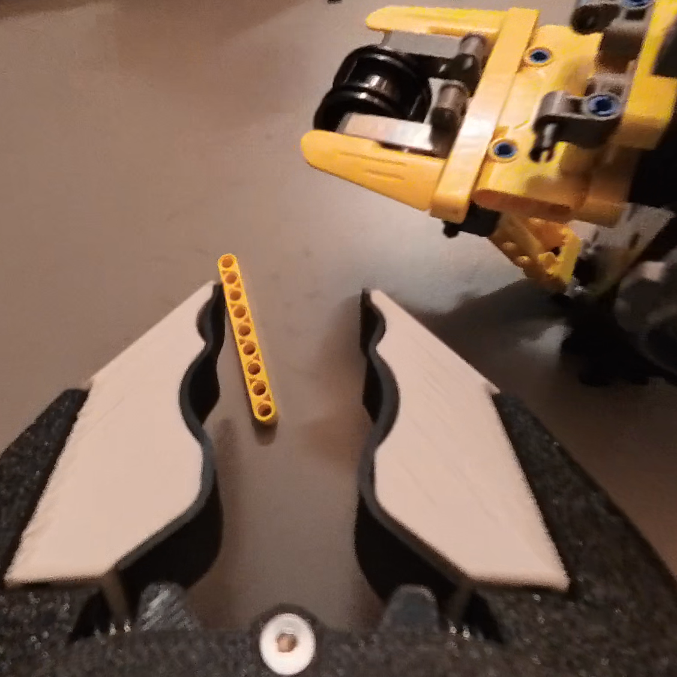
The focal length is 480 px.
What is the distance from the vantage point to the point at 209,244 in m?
0.205

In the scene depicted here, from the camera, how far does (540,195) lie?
0.116 metres

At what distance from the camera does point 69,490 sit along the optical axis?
2.75 inches

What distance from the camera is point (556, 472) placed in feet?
0.263

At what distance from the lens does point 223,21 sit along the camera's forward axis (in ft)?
0.880

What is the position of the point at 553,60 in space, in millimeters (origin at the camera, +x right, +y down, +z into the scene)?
(54, -72, 130)

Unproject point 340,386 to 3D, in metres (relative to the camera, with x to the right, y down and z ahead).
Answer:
(-0.001, 0.017, 0.174)

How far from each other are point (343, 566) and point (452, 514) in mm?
91

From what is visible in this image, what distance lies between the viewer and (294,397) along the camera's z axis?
0.569 ft

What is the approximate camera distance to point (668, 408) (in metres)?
0.164

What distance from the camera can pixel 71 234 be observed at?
213 mm

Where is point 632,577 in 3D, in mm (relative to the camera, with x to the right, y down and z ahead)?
(37, 31, 66)

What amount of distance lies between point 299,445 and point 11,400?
0.117m

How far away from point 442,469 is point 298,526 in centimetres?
9.1

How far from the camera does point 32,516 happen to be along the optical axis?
2.59 inches

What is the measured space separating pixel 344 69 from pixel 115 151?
14.8 cm
